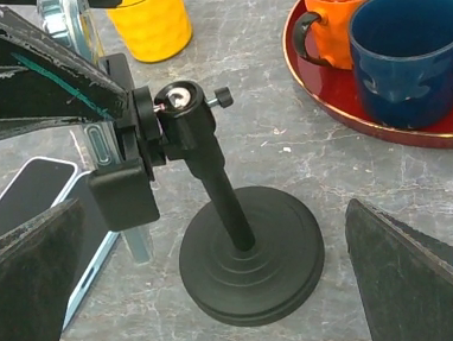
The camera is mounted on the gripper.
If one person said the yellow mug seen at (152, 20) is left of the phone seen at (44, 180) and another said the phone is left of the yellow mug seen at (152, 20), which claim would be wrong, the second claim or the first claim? the first claim
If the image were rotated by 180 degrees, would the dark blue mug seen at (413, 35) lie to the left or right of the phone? left
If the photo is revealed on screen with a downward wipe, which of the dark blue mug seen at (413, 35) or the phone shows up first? the dark blue mug
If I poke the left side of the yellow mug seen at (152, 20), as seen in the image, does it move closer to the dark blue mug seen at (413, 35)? yes
